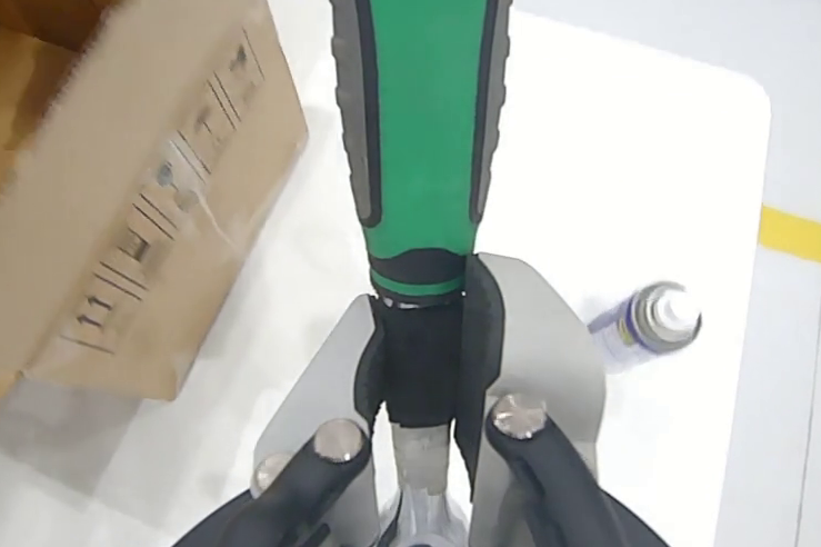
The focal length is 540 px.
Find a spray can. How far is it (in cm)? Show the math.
Position in the image: (656, 320)
Opposite edges: (632, 294), (660, 353)
Apparent size = √((660 - 632)² + (353 - 294)²) = 65 px
Physical size ≈ 3.9 cm
Depth = focal length × physical size / apparent size = 540 × 3.9 / 65 = 32.4 cm
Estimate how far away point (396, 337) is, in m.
0.116
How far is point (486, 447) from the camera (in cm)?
8.4
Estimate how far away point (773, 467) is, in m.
0.968
